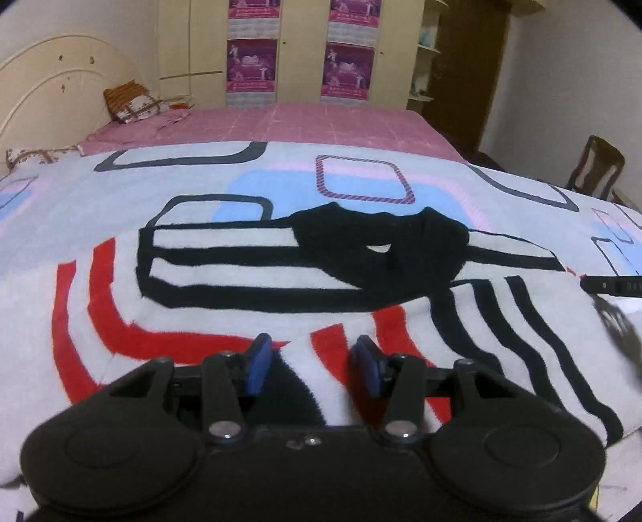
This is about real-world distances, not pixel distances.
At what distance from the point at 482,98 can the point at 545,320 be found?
3504 millimetres

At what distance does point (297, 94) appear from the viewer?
6.948 feet

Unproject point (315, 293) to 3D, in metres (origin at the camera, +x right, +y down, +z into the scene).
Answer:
(0.001, 0.014, 0.197)

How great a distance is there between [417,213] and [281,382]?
21.8cm

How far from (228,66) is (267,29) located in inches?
17.21

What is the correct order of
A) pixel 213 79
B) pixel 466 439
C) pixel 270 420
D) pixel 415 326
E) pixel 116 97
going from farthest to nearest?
1. pixel 213 79
2. pixel 116 97
3. pixel 415 326
4. pixel 270 420
5. pixel 466 439

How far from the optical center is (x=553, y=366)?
153 mm

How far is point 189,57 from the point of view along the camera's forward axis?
1.766 m

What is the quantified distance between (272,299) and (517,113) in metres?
3.467

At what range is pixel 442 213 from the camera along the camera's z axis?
29.9 centimetres

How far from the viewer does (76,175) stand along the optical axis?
12.54 inches

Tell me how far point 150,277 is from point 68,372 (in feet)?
0.289

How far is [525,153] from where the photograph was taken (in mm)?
2281

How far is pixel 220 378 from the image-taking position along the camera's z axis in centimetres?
8.3

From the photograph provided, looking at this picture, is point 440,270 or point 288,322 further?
point 440,270

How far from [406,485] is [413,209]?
0.939 feet

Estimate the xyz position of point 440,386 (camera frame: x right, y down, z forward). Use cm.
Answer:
(4.4, 4.0, 9.2)

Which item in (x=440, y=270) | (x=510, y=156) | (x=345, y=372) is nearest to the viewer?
(x=345, y=372)

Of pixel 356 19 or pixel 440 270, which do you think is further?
pixel 356 19

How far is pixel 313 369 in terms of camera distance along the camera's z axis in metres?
0.147

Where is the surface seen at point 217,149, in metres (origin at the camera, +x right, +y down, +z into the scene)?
(-0.136, -0.170, 0.376)

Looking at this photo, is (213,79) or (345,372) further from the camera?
(213,79)

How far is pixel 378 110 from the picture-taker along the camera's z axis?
1701 millimetres
